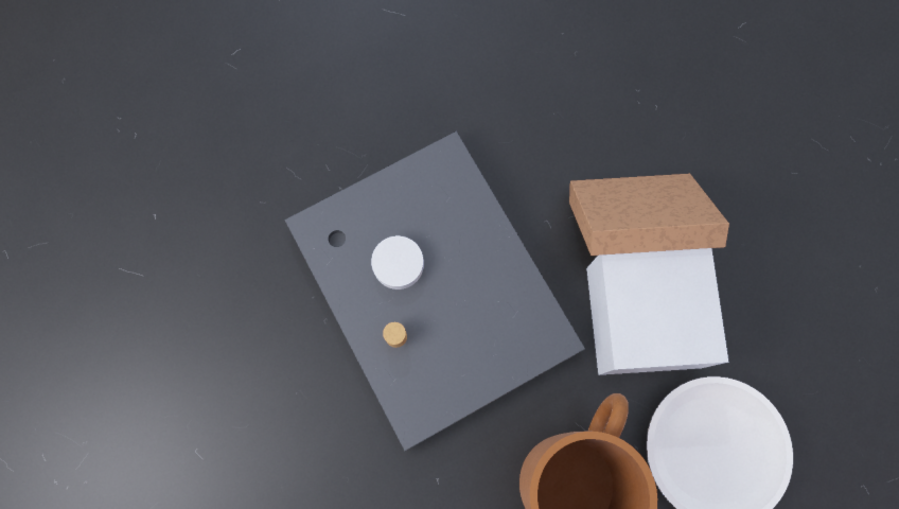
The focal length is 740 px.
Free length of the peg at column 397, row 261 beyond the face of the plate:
1.2 cm
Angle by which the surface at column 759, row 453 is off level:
2°
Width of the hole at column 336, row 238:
1.3 cm
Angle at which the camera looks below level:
77°
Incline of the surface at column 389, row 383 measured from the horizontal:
0°
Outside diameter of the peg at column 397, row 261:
3.7 cm
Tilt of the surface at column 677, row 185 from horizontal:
46°
